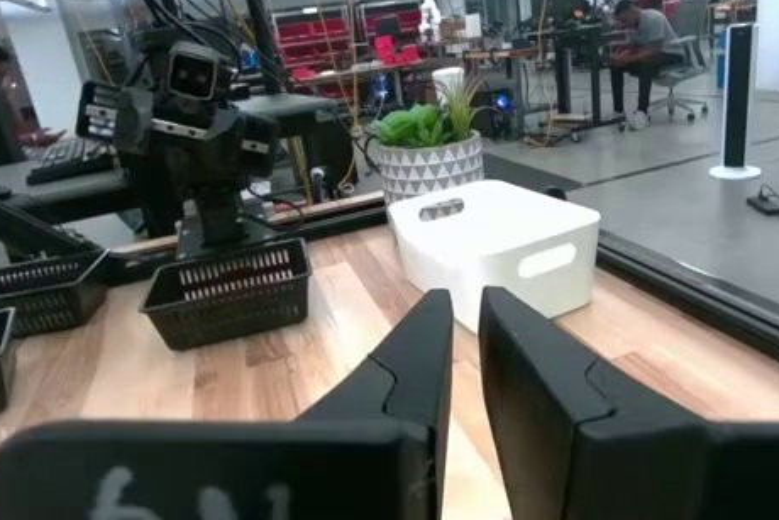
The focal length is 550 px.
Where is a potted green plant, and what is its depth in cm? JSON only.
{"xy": [429, 139], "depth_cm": 72.6}
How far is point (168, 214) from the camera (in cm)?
114.7
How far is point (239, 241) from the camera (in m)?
0.736
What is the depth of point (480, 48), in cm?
427.0
